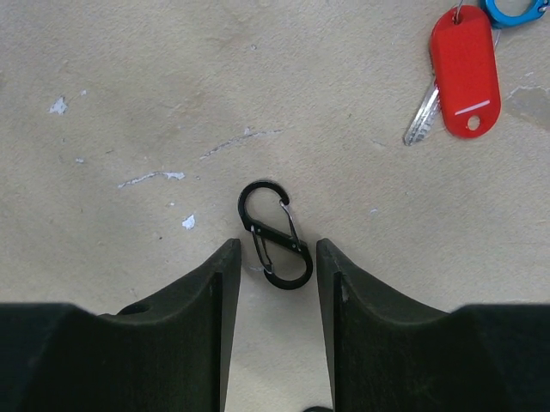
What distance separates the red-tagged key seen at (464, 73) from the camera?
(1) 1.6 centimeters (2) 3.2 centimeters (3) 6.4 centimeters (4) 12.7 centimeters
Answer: 4
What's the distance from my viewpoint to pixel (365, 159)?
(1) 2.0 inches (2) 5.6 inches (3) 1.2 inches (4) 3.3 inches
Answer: 2
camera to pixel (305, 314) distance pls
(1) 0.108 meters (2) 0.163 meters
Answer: 2
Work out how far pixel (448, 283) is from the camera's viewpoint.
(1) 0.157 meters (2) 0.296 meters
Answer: 1
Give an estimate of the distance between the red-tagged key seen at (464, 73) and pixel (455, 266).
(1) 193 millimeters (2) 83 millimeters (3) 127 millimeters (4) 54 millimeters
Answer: 2
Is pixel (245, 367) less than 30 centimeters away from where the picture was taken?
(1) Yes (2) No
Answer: 1
